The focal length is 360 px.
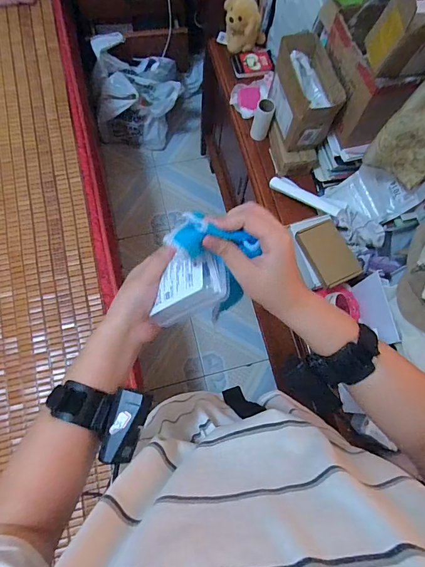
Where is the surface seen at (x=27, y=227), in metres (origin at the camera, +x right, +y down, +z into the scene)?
(-0.478, -0.143, 0.928)

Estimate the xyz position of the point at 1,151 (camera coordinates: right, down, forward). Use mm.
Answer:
(-582, -364, 993)

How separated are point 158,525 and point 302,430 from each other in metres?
0.150

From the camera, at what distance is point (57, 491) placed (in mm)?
316

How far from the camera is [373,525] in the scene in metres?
0.209

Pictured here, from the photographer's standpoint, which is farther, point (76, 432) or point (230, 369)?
point (230, 369)

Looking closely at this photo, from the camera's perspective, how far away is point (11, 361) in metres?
0.835

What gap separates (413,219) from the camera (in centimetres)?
77.4

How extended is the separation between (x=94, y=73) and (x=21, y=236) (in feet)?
3.008

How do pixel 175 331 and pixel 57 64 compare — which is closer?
pixel 57 64

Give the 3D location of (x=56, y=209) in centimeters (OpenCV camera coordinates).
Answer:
(-41.0, -19.6, 94.8)

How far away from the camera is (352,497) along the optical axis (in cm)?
23.7

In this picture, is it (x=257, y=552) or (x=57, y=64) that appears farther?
(x=57, y=64)

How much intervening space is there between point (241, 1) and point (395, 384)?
1012 millimetres

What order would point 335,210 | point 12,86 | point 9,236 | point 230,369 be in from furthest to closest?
1. point 230,369
2. point 12,86
3. point 9,236
4. point 335,210

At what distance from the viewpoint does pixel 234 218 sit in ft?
1.070

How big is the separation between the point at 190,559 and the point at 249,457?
11.6 centimetres

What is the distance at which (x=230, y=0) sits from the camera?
947mm

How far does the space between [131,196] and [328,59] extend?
0.977 meters

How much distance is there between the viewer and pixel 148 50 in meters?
1.503

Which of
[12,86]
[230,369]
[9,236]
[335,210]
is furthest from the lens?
[230,369]

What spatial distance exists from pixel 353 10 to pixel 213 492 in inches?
34.92

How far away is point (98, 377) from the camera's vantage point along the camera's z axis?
359 millimetres
